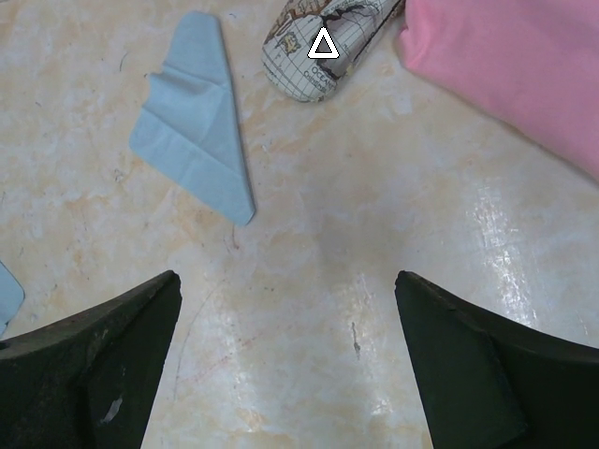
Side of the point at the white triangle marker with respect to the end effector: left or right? Right for the point at the white triangle marker.
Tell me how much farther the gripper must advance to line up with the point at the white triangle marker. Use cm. Something like 15.3 cm.
